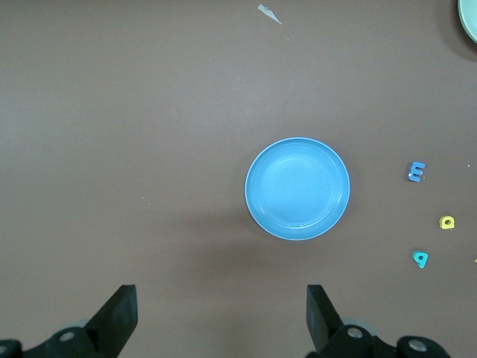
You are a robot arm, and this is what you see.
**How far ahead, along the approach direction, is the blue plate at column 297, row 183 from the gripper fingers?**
402 mm from the fingertips.

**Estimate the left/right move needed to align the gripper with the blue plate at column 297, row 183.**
119 mm right or so.

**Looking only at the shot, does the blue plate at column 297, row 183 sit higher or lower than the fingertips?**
The blue plate at column 297, row 183 is higher in the shot.

